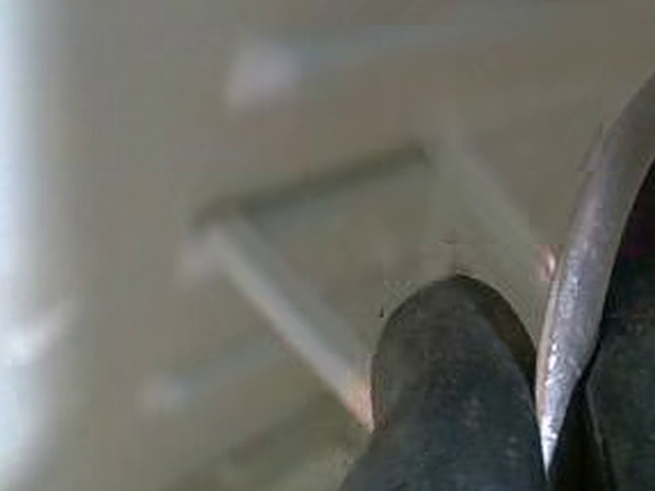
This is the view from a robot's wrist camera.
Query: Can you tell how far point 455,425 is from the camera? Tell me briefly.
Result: It's roughly 67 millimeters from the lens.
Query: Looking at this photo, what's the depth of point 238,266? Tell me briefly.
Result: 234 millimeters or so.
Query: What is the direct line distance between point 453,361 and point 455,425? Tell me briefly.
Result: Just about 8 millimeters.
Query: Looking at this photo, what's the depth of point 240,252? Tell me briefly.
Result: It's 234 millimeters away.
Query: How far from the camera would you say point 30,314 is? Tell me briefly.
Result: The camera is 216 millimeters from point 30,314.
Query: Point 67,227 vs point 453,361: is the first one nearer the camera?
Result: no
